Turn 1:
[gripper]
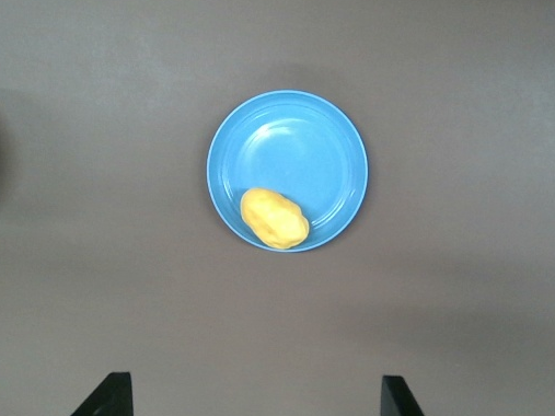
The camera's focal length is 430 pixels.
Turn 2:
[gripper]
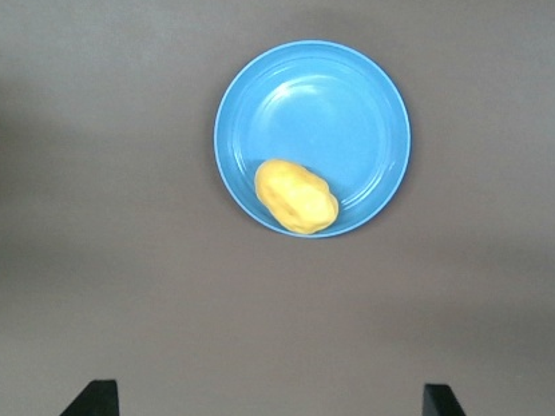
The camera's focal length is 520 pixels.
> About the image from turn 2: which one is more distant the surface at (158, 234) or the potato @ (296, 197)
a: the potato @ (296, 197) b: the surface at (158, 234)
b
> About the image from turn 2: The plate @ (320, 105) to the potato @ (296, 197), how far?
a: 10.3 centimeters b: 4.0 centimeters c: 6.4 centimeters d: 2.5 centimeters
a
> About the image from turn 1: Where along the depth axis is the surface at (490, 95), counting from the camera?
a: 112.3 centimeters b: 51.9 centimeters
b
